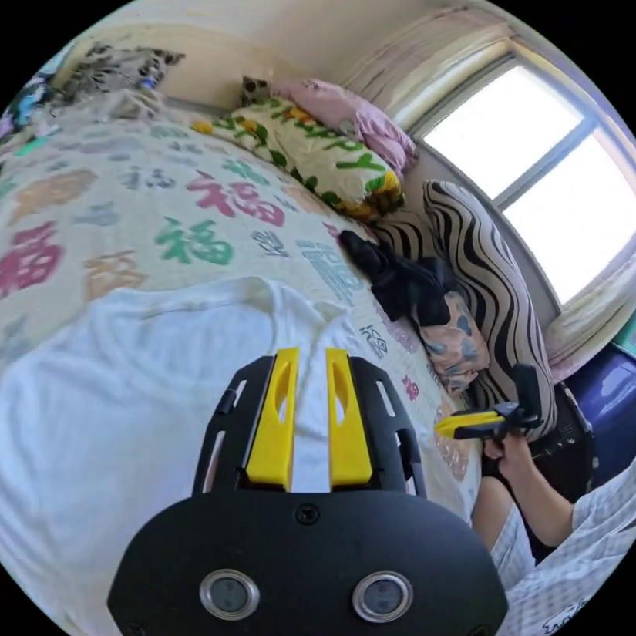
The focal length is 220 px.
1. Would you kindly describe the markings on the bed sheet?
The pale sheet is printed with Chinese characters in several colours, including pink, green, tan and grey-blue.
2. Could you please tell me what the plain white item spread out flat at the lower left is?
A white shirt.
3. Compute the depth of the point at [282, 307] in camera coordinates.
Roughly 11.7 in.
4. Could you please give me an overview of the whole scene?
This is a wide, fisheye view of a bedroom with a large bed, pillows along its far side and a bright window on the right. A black gripper with yellow jaws is in the foreground, reaching over white fabric on the bed. At the lower right, a person is holding another black and yellow device.
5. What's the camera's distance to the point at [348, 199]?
Roughly 32.8 in.
